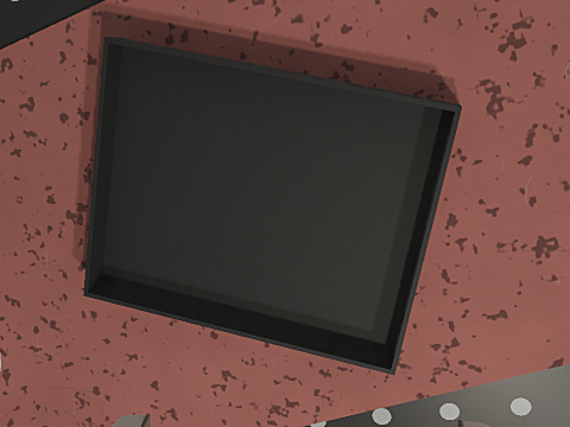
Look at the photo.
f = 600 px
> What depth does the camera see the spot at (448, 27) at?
30.7 centimeters
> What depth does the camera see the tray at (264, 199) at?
34.9 centimeters
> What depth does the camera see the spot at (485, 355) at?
34.7 centimeters
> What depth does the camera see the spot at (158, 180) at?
36.0 centimeters
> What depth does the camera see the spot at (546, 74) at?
30.2 centimeters
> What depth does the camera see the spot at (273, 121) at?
33.6 centimeters
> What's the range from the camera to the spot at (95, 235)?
36.3 centimeters
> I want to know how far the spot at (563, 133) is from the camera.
30.7 centimeters
